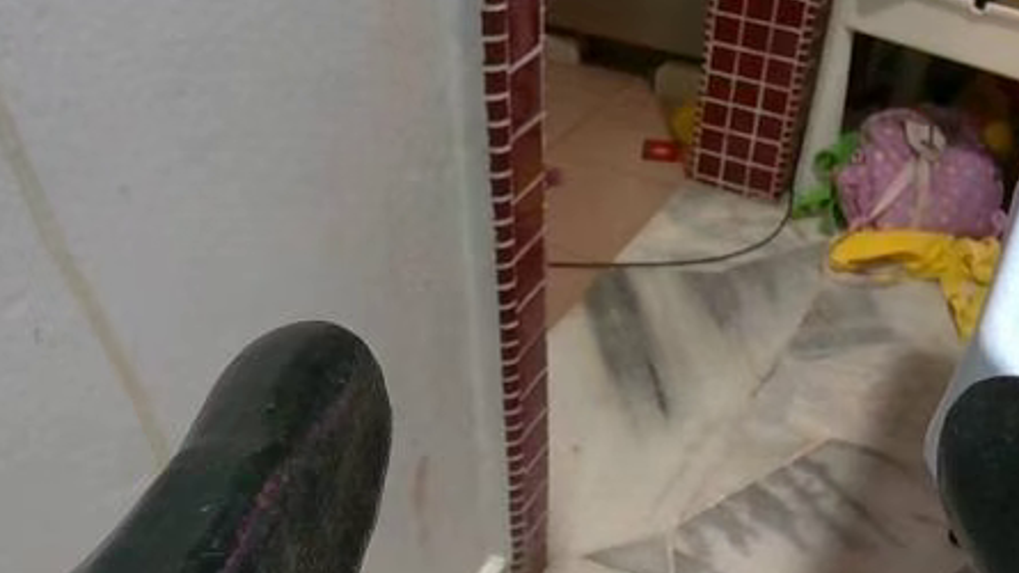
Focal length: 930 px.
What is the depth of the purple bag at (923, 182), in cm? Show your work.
Real size: about 19.2 cm
Edges: (920, 228), (929, 110)
Size in pixels = sqrt((929 - 920)^2 + (228 - 110)^2) = 118 px
Depth = focal length * real size / size in pixels = 930 * 19.2 / 118 = 151.3 cm
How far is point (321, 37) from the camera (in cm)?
48.3
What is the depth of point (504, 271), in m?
0.715
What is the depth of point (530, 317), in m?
0.773
